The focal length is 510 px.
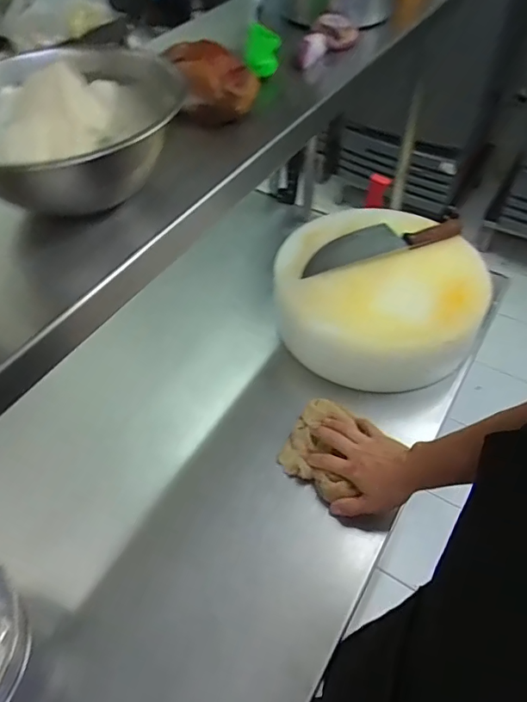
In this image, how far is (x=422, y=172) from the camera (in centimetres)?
208.4

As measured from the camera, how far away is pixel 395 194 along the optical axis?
2.221m

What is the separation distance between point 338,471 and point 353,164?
1.933 metres

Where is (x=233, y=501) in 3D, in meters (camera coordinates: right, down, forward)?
(-0.044, 0.224, 0.756)

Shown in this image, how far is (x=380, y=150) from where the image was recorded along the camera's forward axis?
7.013ft

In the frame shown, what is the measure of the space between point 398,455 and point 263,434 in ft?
0.697

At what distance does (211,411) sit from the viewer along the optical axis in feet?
2.882

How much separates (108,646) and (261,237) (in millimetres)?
749

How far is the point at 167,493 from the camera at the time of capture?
753 millimetres

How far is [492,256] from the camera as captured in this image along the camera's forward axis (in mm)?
2210

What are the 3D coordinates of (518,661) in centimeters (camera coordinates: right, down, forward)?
(26.6, 32.3, 53.1)

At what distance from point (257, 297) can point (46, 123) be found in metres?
0.682

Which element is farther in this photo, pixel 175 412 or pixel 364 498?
pixel 175 412

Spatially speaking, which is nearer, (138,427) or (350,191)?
(138,427)

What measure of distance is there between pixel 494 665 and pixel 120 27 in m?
2.370

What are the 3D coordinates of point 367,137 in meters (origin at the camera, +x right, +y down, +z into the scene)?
(0.422, -0.869, 2.073)

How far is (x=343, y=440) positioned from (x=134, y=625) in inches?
15.62

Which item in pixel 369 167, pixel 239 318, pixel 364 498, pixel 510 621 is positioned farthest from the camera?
pixel 369 167

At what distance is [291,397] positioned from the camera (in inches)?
32.87

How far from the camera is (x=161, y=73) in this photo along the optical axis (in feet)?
1.224

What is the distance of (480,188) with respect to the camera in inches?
99.99

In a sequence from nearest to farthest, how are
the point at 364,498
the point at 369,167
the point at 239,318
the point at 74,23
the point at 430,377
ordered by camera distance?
the point at 364,498, the point at 430,377, the point at 239,318, the point at 74,23, the point at 369,167
